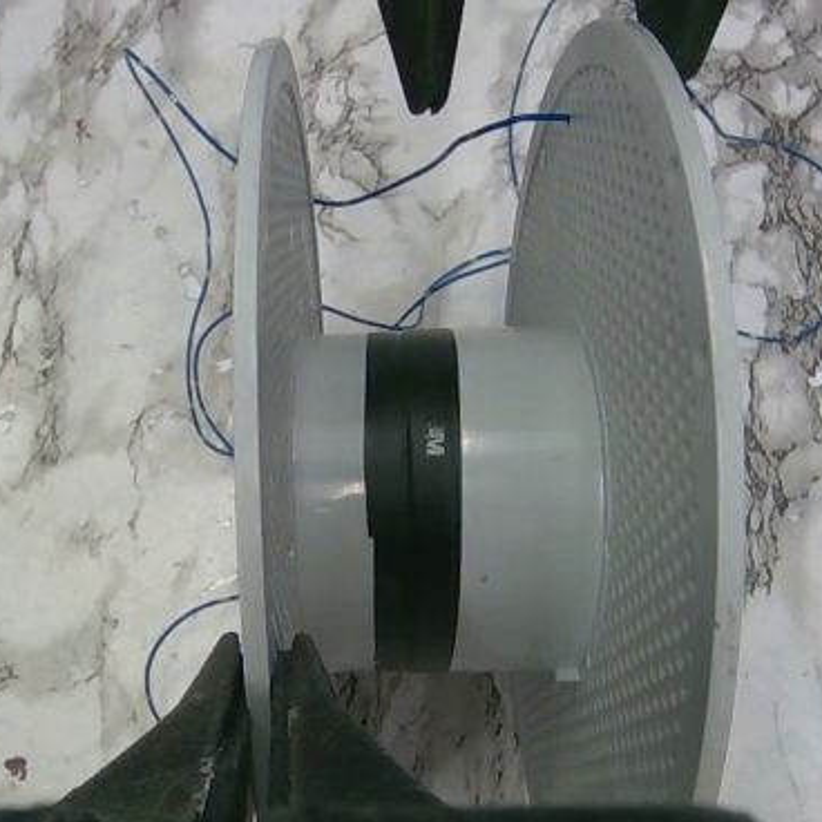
**Seen from the wrist camera, if the white perforated spool at column 622, row 266 were carried over to a box held by the gripper, which way would the white perforated spool at column 622, row 266 move, left or right?**
Left

**In a 1x2 grid whose cells are indexed by decreasing x, which cell contains the white perforated spool at column 622, row 266, column 0 or column 1?**
Column 0

**If the gripper moved left, as seen from its wrist camera, would that carry it toward the grey spool at column 601, row 403?**
No

**Sorting by position in the frame with the lowest in the image listed first, which of the white perforated spool at column 622, row 266 or the grey spool at column 601, row 403 comes first?**
The grey spool

